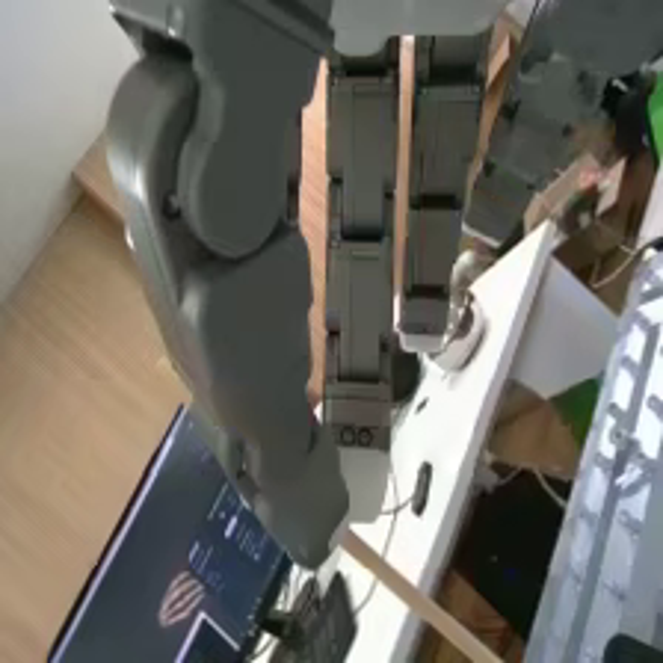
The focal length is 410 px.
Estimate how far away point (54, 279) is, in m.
2.50
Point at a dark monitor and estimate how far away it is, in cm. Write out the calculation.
Position in the image: (187, 575)
Endpoints: (113, 533), (264, 614)
Apparent span = sqrt((264 - 113)^2 + (614 - 533)^2) = 171 px
Actual span ≈ 33.0 cm
Depth = focal length * actual span / apparent span = 410 * 33.0 / 171 = 79.1 cm
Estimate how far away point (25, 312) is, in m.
2.44
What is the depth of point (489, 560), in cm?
84.4
